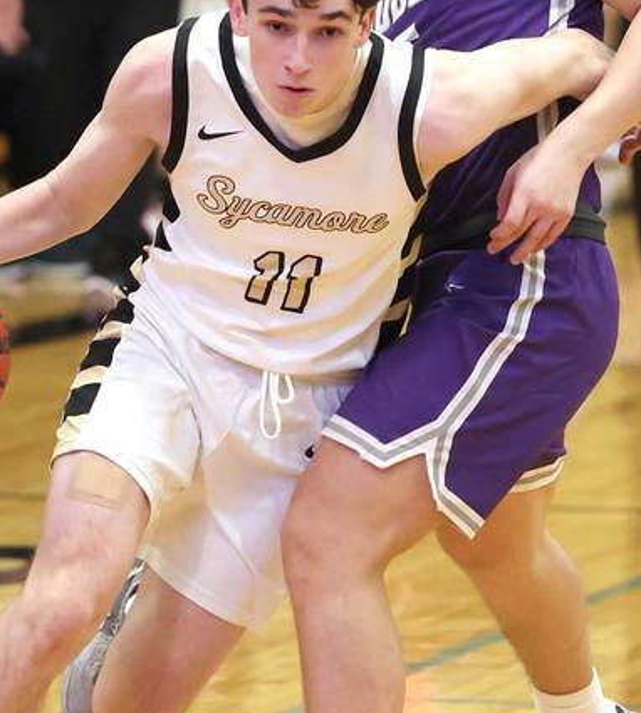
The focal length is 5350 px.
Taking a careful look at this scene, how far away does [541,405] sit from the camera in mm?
6836

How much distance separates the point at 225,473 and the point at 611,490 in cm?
534

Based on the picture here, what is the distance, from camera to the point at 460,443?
6711mm

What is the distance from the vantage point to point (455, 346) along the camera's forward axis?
6.80 m

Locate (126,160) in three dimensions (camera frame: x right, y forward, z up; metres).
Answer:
(-0.25, 6.82, 0.25)

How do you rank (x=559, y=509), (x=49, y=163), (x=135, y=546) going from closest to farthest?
(x=135, y=546), (x=559, y=509), (x=49, y=163)

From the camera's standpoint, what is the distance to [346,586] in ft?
21.6

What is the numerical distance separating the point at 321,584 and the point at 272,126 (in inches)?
22.6

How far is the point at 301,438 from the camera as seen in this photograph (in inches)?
270

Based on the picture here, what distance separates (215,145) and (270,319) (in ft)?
0.85

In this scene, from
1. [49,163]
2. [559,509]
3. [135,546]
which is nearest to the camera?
[135,546]

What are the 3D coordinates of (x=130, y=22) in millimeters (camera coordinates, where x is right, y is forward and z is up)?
(-599, 16796, 1050)

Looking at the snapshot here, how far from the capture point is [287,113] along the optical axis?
6574 millimetres

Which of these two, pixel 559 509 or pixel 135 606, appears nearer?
pixel 135 606

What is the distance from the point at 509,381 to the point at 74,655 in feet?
2.19

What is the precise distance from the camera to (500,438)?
6.78 metres

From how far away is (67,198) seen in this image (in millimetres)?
6867

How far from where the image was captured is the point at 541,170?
6.64 m

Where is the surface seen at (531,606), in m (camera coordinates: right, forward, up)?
(0.28, 7.23, -0.34)

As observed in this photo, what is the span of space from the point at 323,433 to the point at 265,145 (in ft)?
1.25

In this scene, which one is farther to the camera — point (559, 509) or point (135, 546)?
point (559, 509)

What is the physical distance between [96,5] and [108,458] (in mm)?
10393

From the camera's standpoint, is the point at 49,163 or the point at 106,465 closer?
the point at 106,465
